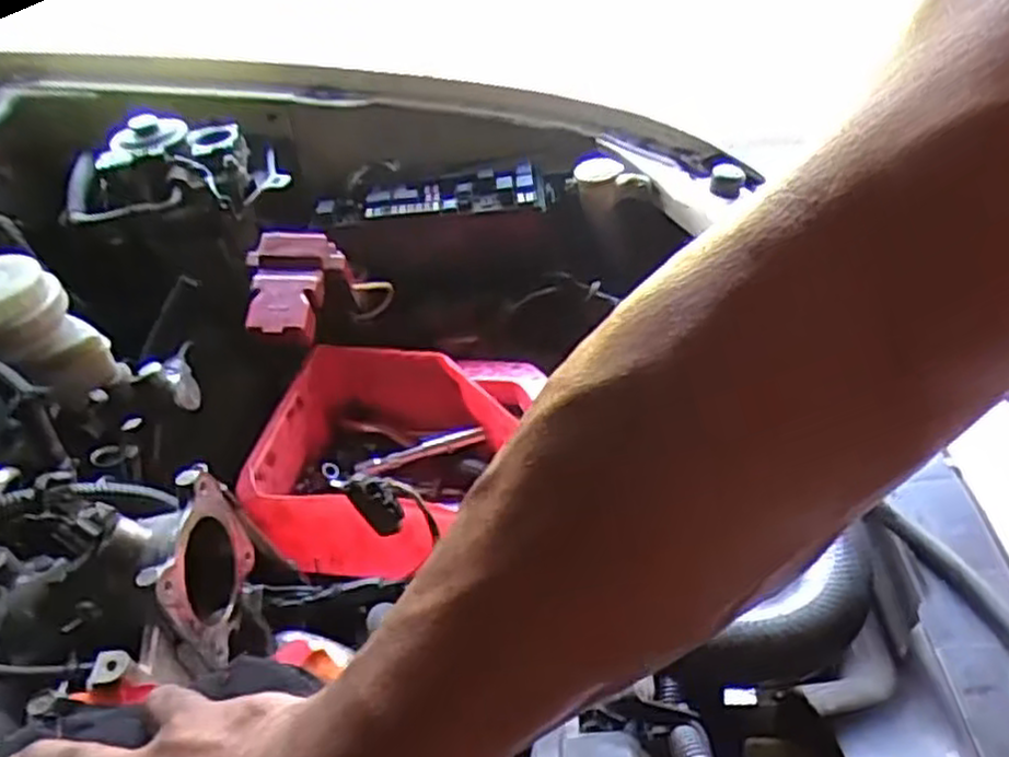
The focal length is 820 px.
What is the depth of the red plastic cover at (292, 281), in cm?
66.6
